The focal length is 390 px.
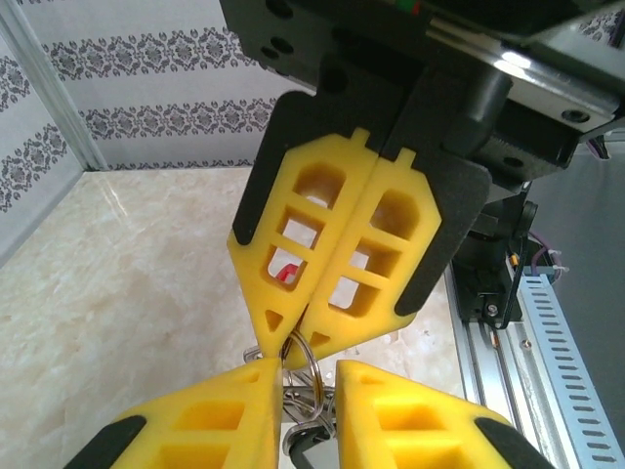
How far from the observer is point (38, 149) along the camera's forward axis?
756mm

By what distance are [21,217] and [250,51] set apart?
0.800 meters

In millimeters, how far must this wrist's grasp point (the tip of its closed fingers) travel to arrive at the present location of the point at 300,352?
11

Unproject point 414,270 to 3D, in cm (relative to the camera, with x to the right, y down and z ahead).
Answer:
(2.7, 0.8, 9.5)

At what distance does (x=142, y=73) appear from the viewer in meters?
0.733

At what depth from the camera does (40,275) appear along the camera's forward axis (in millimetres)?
610

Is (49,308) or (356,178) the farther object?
(49,308)

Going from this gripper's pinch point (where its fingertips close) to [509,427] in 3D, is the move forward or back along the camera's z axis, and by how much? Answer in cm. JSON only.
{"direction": "back", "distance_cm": 3.1}

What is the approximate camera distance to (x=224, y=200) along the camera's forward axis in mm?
696

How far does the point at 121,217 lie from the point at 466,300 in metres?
0.588

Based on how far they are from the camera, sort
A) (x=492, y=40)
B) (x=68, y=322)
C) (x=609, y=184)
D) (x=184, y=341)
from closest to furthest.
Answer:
(x=492, y=40) < (x=184, y=341) < (x=68, y=322) < (x=609, y=184)

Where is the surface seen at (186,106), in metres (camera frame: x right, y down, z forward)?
(-0.241, -0.265, 0.770)

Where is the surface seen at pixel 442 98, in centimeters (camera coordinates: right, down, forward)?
(3.0, -3.1, 8.4)

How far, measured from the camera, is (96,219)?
0.701 m

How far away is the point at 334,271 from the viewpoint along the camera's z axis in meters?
0.096

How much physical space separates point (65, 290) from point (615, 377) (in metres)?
0.714

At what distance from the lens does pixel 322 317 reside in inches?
3.94

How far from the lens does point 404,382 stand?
78mm

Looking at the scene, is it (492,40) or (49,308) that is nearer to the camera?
(492,40)

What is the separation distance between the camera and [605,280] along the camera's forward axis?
48.0 centimetres

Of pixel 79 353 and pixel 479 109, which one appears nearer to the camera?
pixel 479 109

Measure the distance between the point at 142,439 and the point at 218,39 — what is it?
0.731 meters

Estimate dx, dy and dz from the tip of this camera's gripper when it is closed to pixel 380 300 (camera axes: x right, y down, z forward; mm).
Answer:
(18, -18, 4)

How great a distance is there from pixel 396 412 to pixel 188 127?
81.9 centimetres

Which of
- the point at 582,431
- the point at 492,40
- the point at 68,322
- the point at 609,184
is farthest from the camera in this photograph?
the point at 609,184

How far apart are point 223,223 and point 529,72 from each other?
0.595 metres

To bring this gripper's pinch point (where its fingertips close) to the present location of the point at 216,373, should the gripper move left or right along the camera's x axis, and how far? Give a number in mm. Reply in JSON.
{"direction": "left", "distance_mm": 107}
